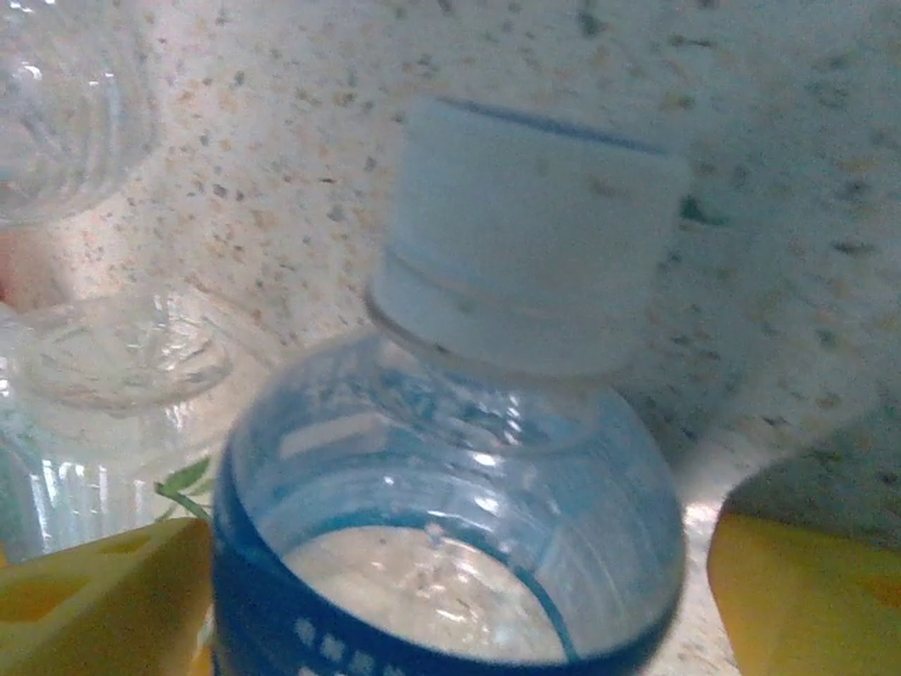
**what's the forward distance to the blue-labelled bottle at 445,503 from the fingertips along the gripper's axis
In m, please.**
Roughly 0.010 meters.

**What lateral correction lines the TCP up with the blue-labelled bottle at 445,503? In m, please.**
0.003 meters to the left.

